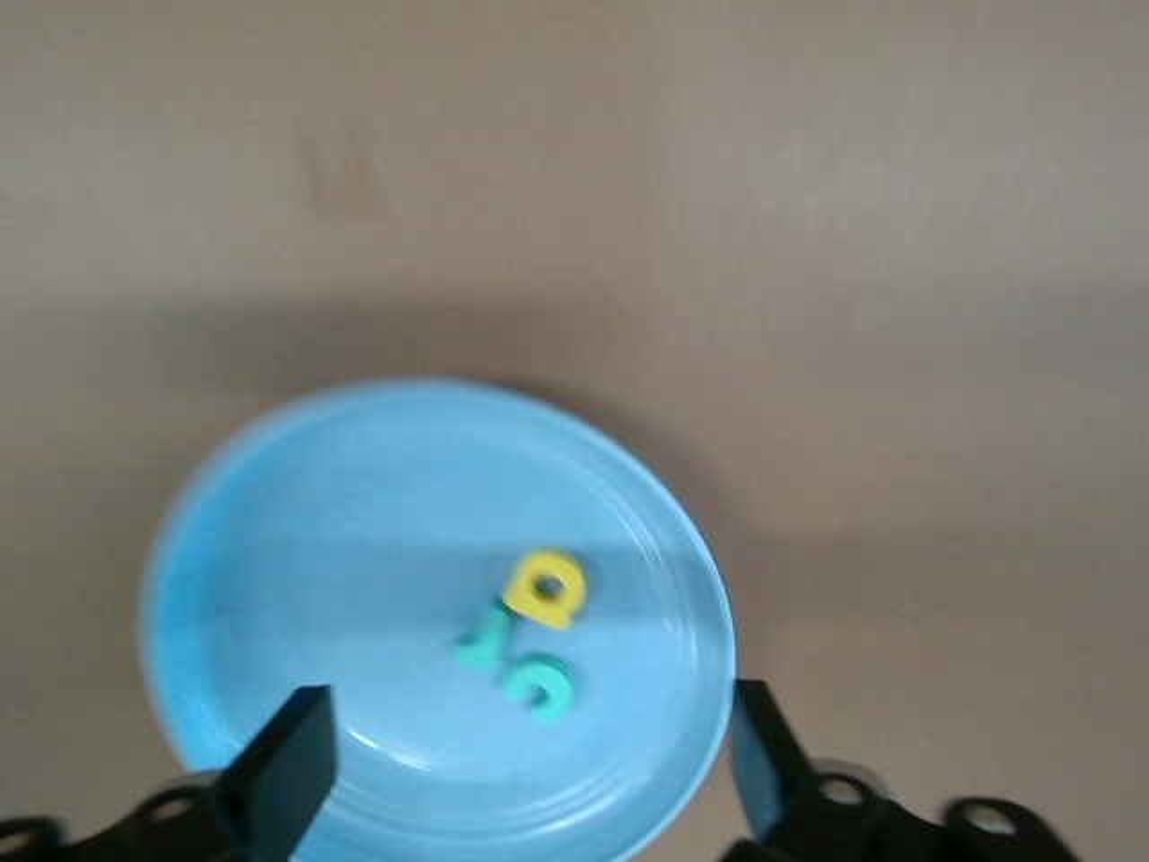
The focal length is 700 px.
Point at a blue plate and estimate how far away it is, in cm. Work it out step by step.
Pixel: (349, 537)
Edge pixels: (142, 621), (731, 621)
Apparent size = 731 - 142 = 589 px
Actual size: about 19.4 cm
Depth = focal length * actual size / apparent size = 700 * 19.4 / 589 = 23.1 cm
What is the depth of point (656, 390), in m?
0.231
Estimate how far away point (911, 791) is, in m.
0.272
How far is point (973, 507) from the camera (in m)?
0.242
